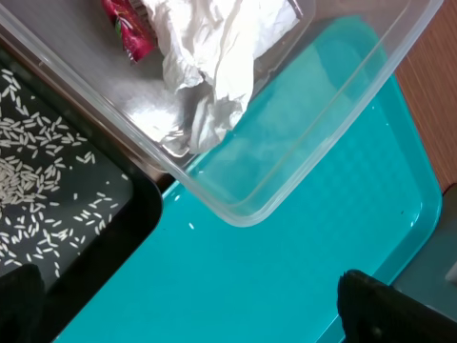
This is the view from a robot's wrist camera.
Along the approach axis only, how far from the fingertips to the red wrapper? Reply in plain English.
The approach depth from the fingertips to the red wrapper is about 4.2 inches.
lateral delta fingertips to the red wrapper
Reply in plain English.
To be in line with the red wrapper, the fingertips should slide 1.2 inches left.
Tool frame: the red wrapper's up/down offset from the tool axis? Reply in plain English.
In the gripper frame, the vertical correction needed to align with the red wrapper is 2.6 inches up.
